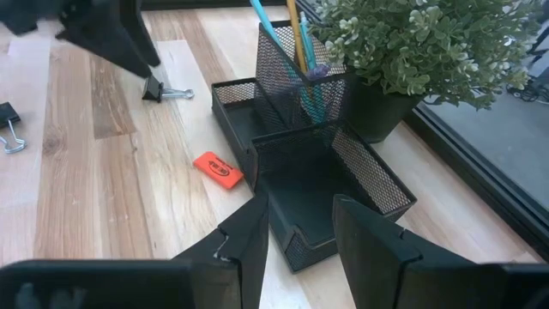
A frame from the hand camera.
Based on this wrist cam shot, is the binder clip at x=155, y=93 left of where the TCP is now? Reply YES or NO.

YES

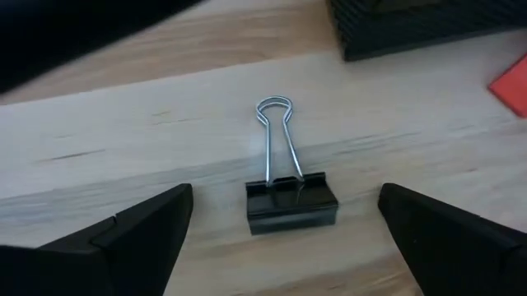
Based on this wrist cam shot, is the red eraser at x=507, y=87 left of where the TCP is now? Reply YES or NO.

NO

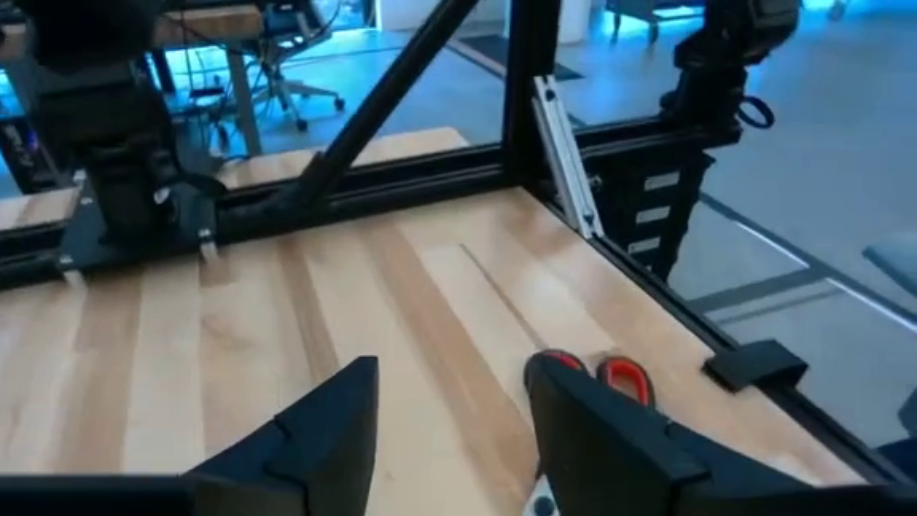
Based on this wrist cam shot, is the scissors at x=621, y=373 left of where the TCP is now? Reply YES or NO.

NO

